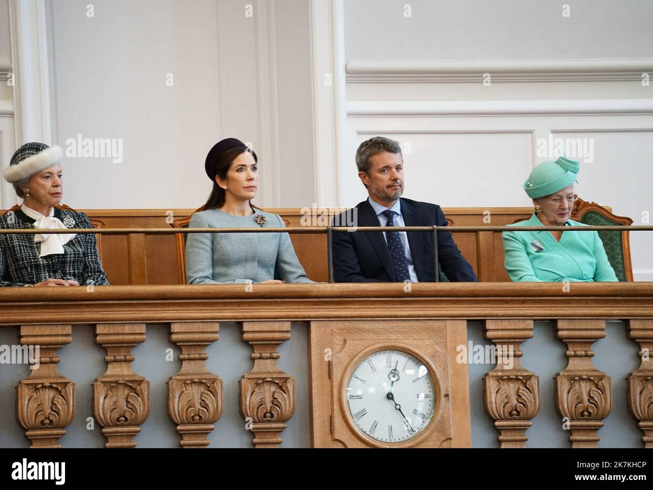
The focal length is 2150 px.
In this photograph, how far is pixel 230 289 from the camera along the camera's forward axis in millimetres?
7348

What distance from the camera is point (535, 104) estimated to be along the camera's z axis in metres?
13.0

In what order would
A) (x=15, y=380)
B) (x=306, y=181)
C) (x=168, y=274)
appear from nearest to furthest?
(x=15, y=380), (x=168, y=274), (x=306, y=181)

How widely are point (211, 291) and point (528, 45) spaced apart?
6261mm

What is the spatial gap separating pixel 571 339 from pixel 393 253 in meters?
0.98

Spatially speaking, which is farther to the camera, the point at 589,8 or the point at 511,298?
the point at 589,8

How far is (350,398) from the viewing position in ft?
24.0

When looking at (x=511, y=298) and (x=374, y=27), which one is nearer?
(x=511, y=298)

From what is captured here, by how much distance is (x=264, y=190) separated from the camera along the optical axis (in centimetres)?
1296

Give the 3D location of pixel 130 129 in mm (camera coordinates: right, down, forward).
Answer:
(-1183, -697, 12954)

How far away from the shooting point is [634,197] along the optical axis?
13029 millimetres

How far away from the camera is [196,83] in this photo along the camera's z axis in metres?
13.1

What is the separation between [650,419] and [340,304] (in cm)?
115

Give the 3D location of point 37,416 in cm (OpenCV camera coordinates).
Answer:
(-95, 56, 704)

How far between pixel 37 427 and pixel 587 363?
1947 mm

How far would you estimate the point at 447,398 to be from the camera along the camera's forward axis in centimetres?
737

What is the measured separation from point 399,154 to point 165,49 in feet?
15.0

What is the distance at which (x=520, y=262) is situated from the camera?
8343mm

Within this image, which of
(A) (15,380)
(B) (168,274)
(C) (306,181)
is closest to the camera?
(A) (15,380)

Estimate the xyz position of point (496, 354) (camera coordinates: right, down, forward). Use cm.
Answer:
(59, 38, 750)

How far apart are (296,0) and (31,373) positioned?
5978 mm

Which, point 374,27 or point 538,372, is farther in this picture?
point 374,27

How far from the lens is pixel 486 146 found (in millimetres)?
12920
